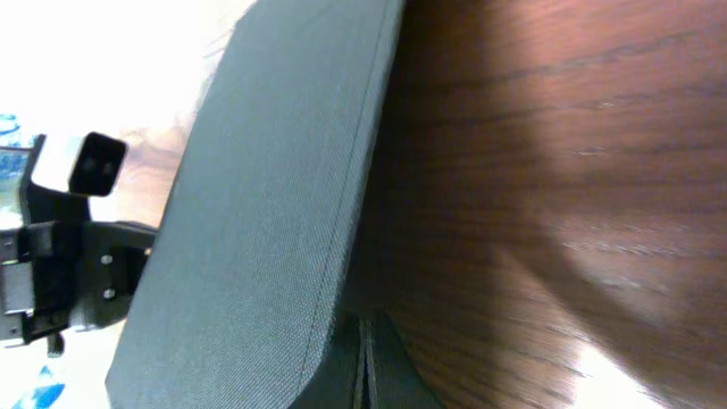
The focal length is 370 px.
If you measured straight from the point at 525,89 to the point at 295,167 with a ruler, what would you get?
7.8 centimeters.
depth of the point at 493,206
11.4 centimeters.
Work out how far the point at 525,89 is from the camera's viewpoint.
10.6 centimeters.
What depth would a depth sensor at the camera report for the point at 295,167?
13.2 centimeters.
